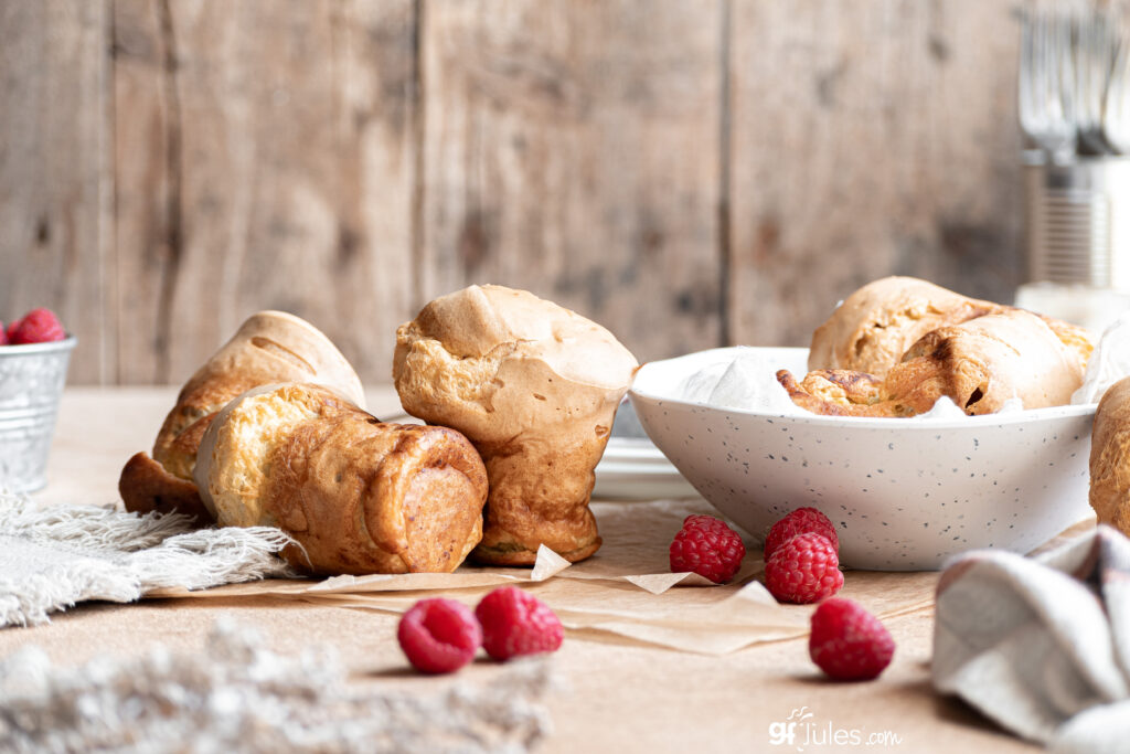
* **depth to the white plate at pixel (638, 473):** 76.9 cm
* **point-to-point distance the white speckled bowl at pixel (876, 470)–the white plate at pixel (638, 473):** 16.9 cm
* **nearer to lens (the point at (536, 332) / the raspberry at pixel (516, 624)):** the raspberry at pixel (516, 624)
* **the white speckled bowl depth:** 61.7 cm
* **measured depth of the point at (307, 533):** 62.7 cm
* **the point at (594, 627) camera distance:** 57.4 cm
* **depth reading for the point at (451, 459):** 63.3 cm
